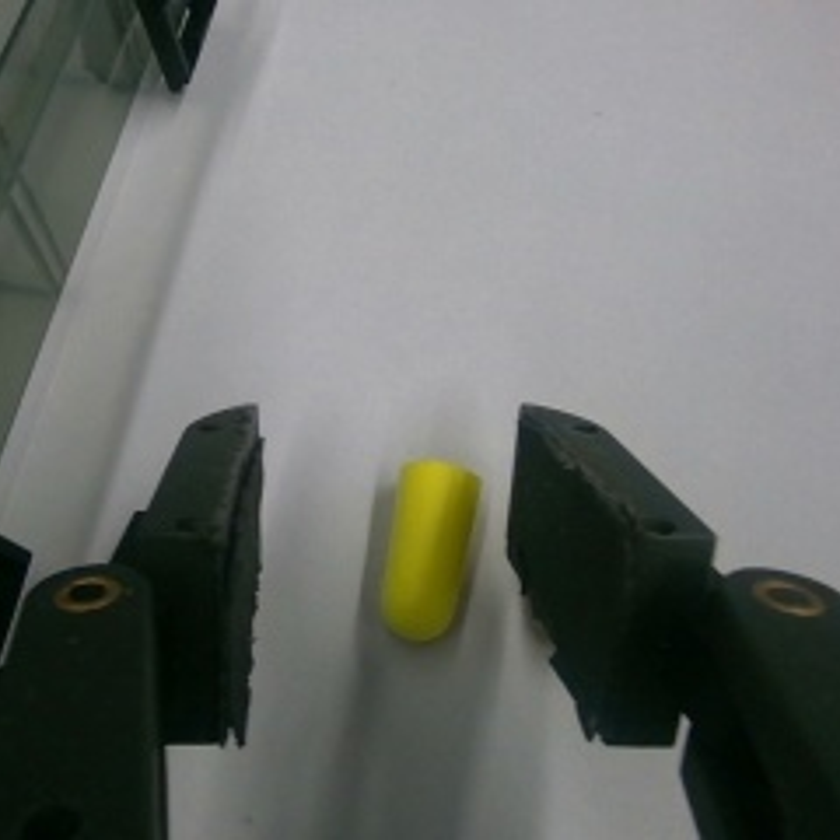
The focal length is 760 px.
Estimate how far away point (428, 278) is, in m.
0.14
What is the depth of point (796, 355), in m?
0.14
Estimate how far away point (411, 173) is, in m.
0.15
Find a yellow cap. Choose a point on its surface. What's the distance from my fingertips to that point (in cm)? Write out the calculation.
Where the fingertips would meet: at (386, 470), depth: about 11.4 cm
Yellow cap: at (432, 502), depth: about 11.1 cm
Ahead = object depth - fingertip depth = 11.1 - 11.4 = -0.3 cm
Right of the fingertips: about 0.6 cm
Down from the fingertips: about 0.5 cm
Total distance = sqrt(ahead^2 + right^2 + down^2) = sqrt((-0.3)^2 + 0.6^2 + 0.5^2) = 0.8 cm
